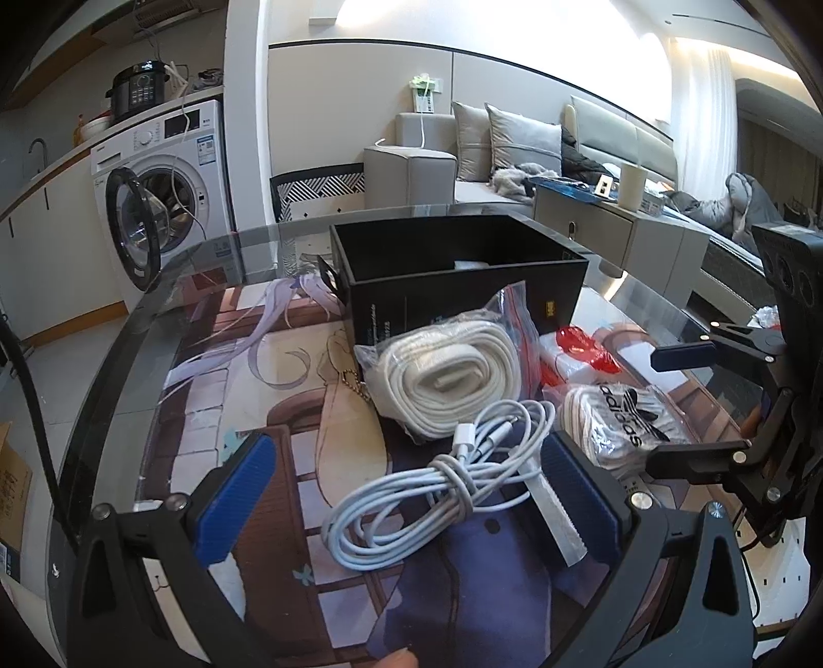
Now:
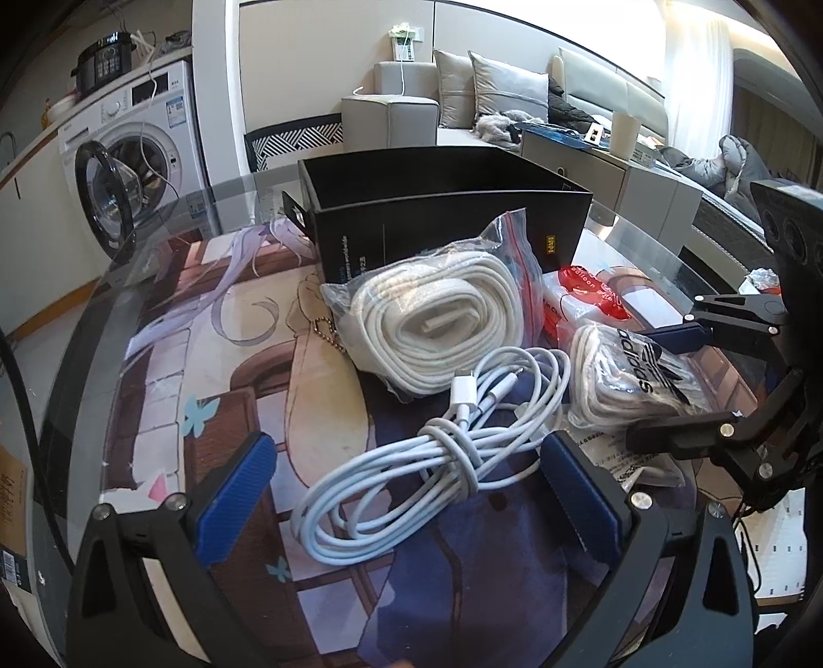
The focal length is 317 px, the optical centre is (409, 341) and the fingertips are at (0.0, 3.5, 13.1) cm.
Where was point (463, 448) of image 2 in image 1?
[461, 477]
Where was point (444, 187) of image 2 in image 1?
[458, 257]
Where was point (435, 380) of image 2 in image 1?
[444, 426]
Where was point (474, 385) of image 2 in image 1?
[474, 430]
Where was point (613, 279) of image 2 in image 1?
[610, 335]
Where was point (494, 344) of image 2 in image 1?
[494, 398]
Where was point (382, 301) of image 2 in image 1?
[403, 361]
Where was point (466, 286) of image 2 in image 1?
[472, 350]
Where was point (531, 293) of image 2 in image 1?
[529, 353]
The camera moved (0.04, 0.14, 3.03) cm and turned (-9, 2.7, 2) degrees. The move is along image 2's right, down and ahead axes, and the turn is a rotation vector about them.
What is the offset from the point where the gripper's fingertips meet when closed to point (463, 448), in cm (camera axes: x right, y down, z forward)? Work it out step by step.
Match in image 1: (461, 477)
Lens distortion: too large to triangulate
Depth by eye ≈ 9.8 cm
Right of the camera ≈ 1.7 cm
Down from the camera ≈ 3.5 cm
Offset = (right, down, depth) − fingertips = (1.7, 3.5, 9.8) − (0.0, 3.5, 13.1) = (1.7, 0.0, -3.3) cm
Between the fingers? maybe
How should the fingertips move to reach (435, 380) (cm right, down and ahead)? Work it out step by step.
Match in image 1: (444, 426)
Lens distortion: small
Without the rotation = (444, 426) rotated by (9, -2.7, -2) degrees = (430, 373)
Disparity in y = 373 − 380 = -7 px, too small to triangulate
Depth by eye ≈ 13.1 cm
Right of the camera = (x − centre x) × depth / focal length = (435 − 409) × 13.1 / 317 = 1.1 cm
Down from the camera = (y − centre y) × depth / focal length = (380 − 341) × 13.1 / 317 = 1.6 cm
Offset = (right, down, depth) − fingertips = (1.1, 1.6, 13.1) − (0.0, 3.5, 13.1) = (1.1, -1.9, 0.0) cm
Between the fingers? maybe
